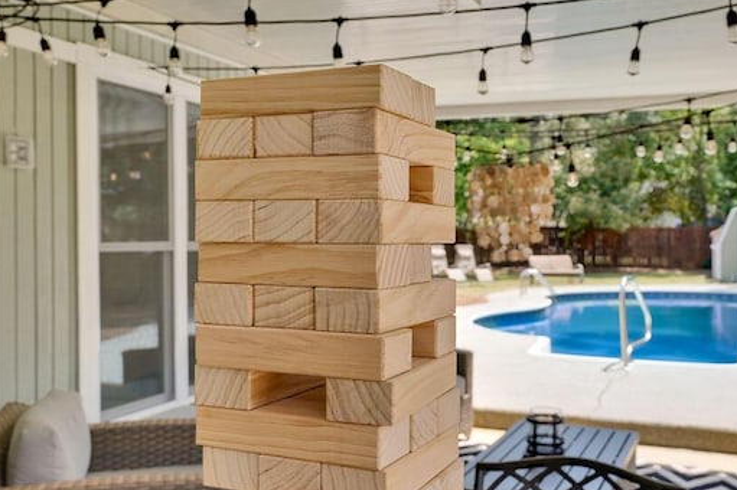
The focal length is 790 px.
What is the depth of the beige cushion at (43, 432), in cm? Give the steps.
Edges: (50, 391), (50, 483)
True size ≈ 29.2 cm
Apparent size = 483 - 391 = 92 px
Depth = focal length × true size / apparent size = 790 × 29.2 / 92 = 250.7 cm
